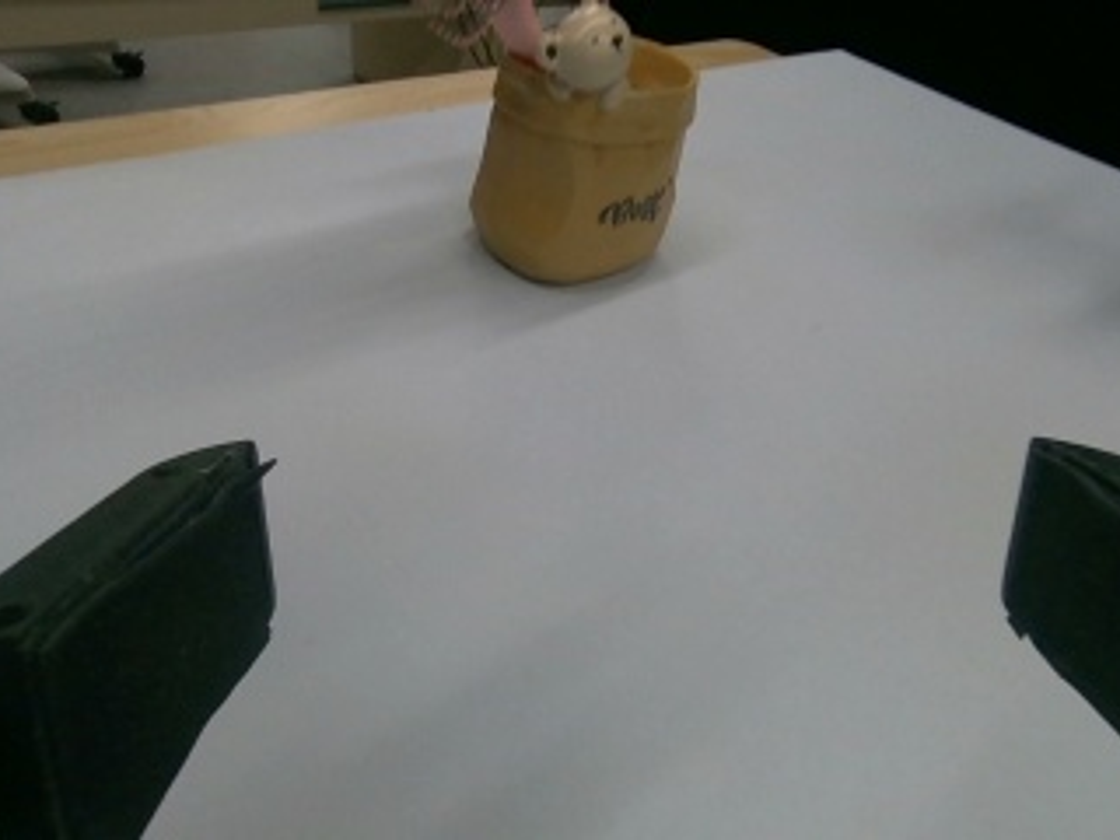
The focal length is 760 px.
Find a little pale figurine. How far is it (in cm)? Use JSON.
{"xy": [586, 57], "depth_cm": 24.4}
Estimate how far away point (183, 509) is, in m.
0.072
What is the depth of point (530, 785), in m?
0.164
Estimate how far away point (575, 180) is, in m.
0.279
